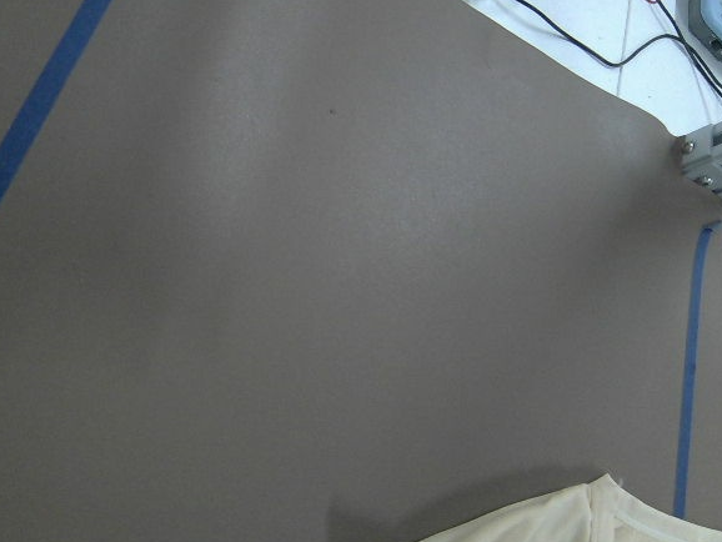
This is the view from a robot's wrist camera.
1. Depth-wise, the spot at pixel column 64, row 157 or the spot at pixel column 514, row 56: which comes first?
the spot at pixel column 64, row 157
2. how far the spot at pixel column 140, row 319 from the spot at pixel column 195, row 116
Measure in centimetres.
roughly 9.8cm
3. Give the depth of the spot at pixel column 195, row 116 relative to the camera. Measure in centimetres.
roughly 27.1cm
